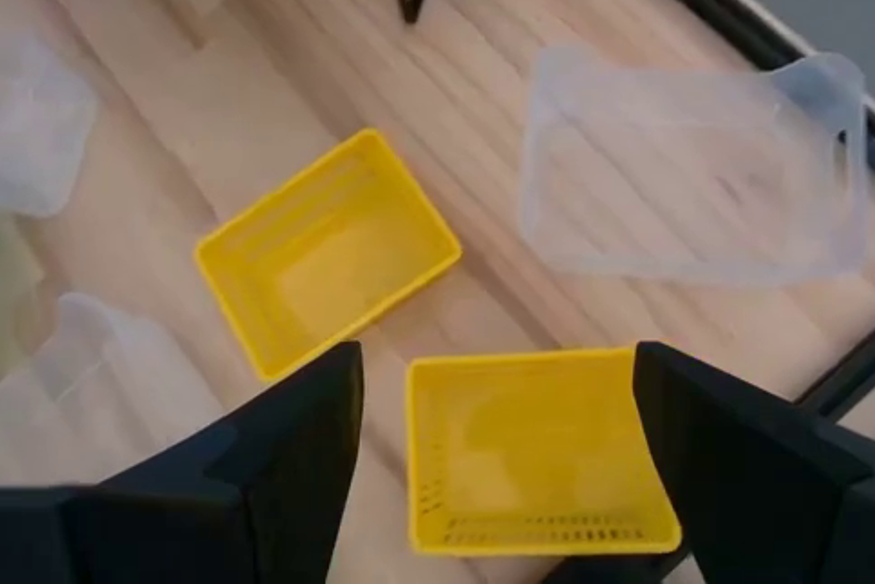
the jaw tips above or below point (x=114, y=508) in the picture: above
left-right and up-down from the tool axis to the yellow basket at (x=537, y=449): right 0.05 m / down 0.20 m
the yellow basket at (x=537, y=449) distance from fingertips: 0.30 m
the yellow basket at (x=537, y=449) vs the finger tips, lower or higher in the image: lower
